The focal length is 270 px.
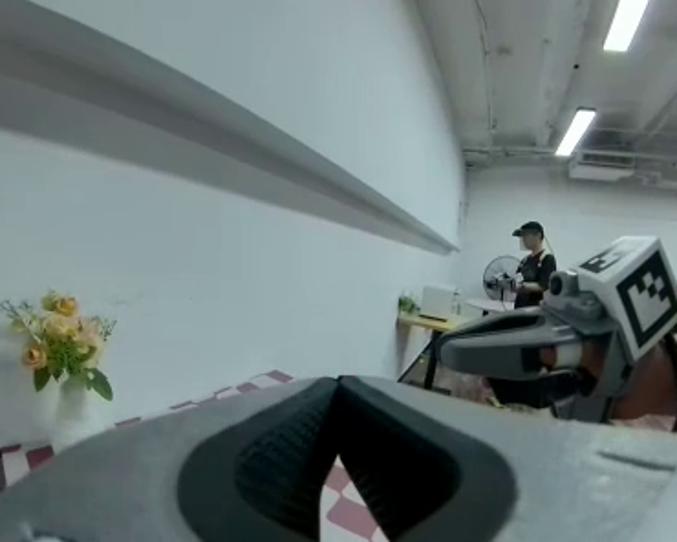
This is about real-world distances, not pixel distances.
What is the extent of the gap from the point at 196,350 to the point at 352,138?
32.92 inches

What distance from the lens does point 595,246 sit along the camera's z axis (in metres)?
3.567

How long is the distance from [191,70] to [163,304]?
499mm

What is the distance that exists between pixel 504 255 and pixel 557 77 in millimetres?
2819

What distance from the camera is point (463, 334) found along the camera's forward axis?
216 millimetres

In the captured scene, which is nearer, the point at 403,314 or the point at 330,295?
the point at 330,295

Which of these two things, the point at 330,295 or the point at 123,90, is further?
the point at 330,295

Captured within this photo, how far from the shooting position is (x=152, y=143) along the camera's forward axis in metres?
0.492

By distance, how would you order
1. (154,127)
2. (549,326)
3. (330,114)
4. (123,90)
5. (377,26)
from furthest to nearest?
(377,26)
(330,114)
(154,127)
(123,90)
(549,326)

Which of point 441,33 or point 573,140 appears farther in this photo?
point 573,140

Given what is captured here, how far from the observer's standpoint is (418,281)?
8.453 feet

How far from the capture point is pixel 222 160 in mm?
657

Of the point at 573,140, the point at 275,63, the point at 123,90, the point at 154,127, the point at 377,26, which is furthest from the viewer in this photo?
the point at 573,140

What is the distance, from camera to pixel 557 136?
3.146 metres

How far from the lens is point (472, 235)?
4453 mm

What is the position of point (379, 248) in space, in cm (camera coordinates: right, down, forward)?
(24.9, -13.8, 165.3)

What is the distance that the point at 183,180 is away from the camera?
0.576 meters

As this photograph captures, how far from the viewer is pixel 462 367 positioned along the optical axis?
0.197 m

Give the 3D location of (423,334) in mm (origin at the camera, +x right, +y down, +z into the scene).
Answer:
(993, 749, 3145)

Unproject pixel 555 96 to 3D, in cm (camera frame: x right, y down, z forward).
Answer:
(256.7, -201.0, 237.6)

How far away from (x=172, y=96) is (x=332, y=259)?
859mm

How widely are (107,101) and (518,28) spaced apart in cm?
301.4

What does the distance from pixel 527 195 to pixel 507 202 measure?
14.83 inches
